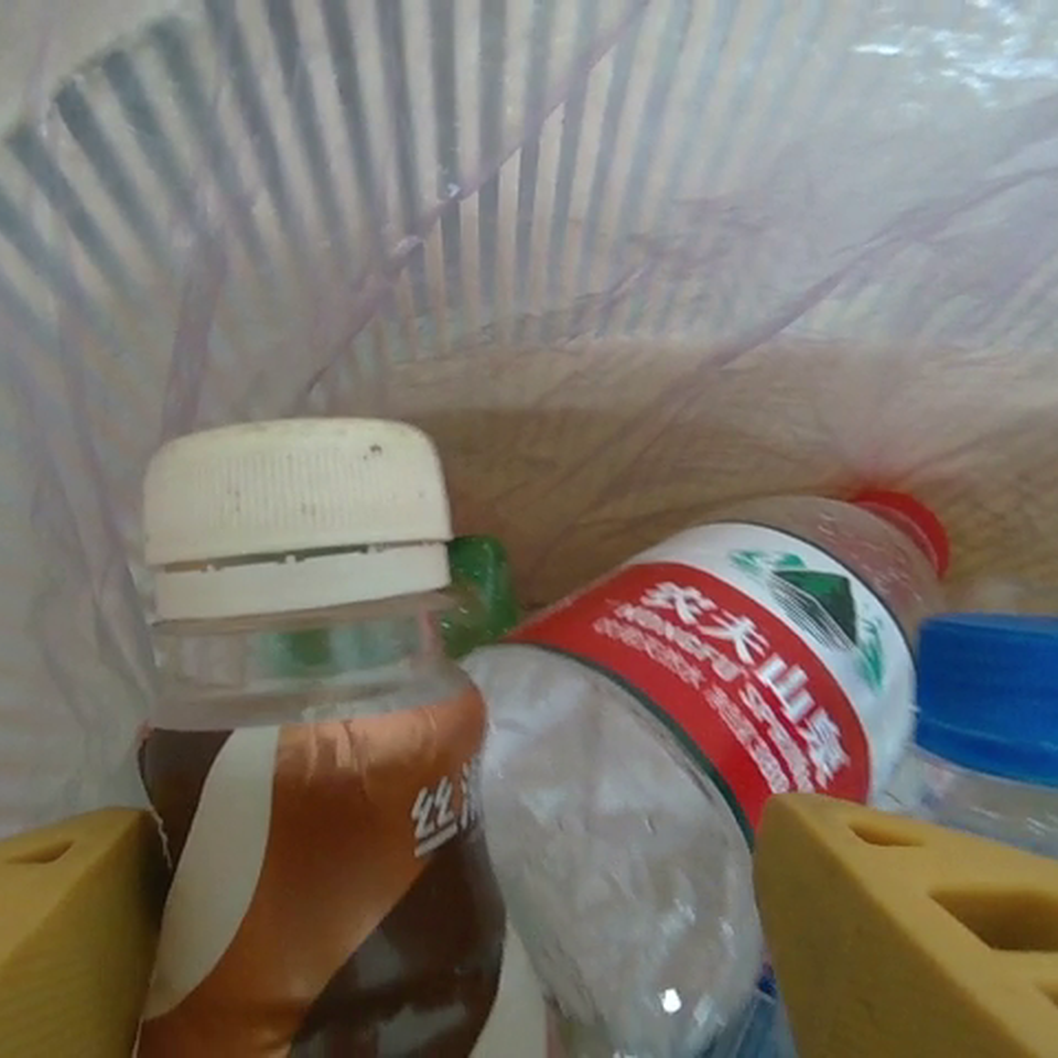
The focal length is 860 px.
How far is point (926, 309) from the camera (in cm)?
16.4
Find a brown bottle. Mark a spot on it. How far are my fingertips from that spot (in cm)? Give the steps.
Where the fingertips would meet: pixel (452, 837), depth ~ 9.4 cm
Brown bottle: pixel (333, 924), depth ~ 7.4 cm
Forward = object depth - fingertip depth = 7.4 - 9.4 = -2.0 cm
Right of the fingertips ~ -1.0 cm
Down from the fingertips ~ 0.1 cm
Total distance = sqrt(forward**2 + right**2 + down**2) = sqrt((-2.0)**2 + (-1.0)**2 + 0.1**2) = 2.2 cm
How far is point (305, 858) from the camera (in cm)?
7.5
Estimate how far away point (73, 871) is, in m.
0.08
